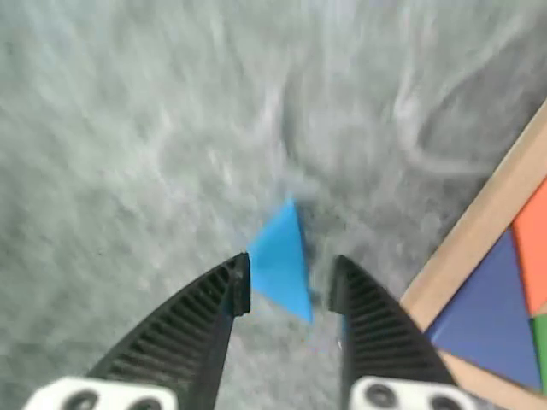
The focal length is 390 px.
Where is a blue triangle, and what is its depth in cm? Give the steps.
Pixel: (483, 326)
Edge pixels: (430, 326), (525, 308)
Apparent size = √((525 - 430)² + (326 - 308)²) = 97 px
Actual size ≈ 3.2 cm
Distance = focal length · actual size / apparent size = 390 · 3.2 / 97 = 12.9 cm
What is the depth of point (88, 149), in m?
0.135
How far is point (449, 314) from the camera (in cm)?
13.5
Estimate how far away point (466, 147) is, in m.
0.127
